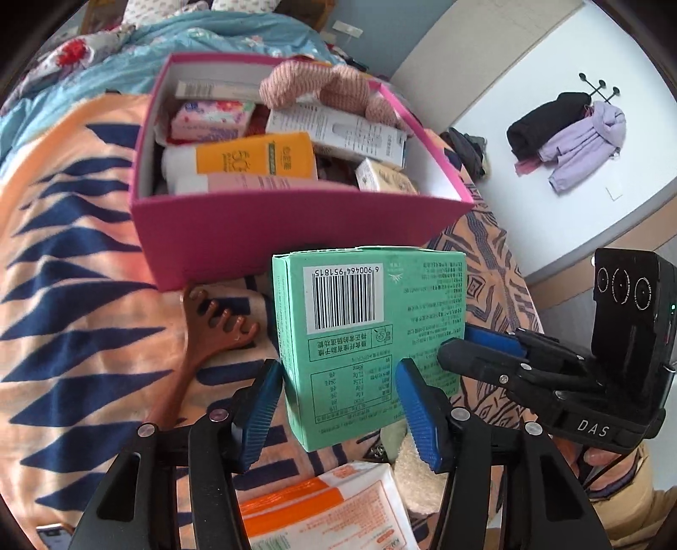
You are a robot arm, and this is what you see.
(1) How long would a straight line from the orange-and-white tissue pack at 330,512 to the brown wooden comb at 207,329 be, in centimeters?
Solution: 15.2 cm
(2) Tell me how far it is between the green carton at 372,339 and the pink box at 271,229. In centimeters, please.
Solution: 9.5 cm
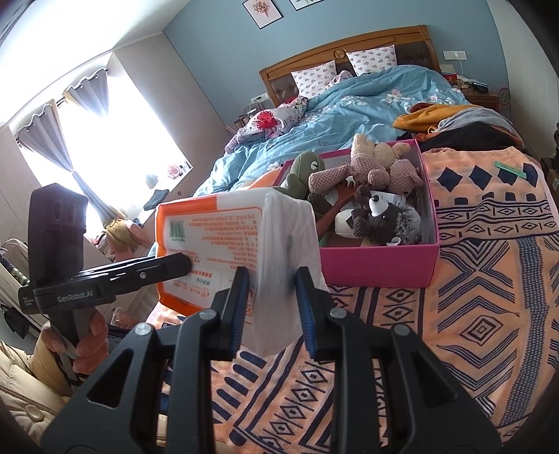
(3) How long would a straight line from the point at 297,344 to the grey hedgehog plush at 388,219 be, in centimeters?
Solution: 22.5 cm
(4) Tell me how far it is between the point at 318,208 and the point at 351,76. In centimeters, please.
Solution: 153.3 cm
